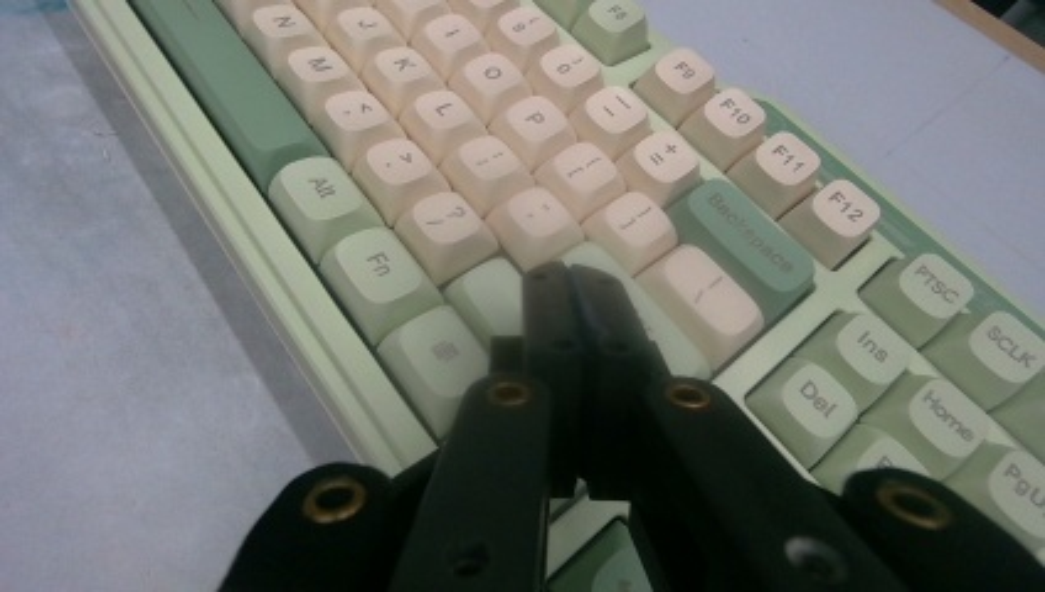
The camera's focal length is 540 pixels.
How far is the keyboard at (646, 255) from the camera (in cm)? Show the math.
Actual span: about 20.7 cm
Endpoints: (190, 193), (1014, 305)
Apparent span = sqrt((1014 - 190)^2 + (305 - 193)^2) = 832 px
Depth = focal length * actual span / apparent span = 540 * 20.7 / 832 = 13.4 cm
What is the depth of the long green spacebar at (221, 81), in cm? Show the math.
Actual span: about 1.7 cm
Endpoints: (197, 99), (255, 57)
Apparent span = sqrt((255 - 197)^2 + (99 - 57)^2) = 72 px
Depth = focal length * actual span / apparent span = 540 * 1.7 / 72 = 12.8 cm
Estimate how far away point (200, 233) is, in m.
0.137
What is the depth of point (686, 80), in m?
0.148
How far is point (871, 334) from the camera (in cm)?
11.8
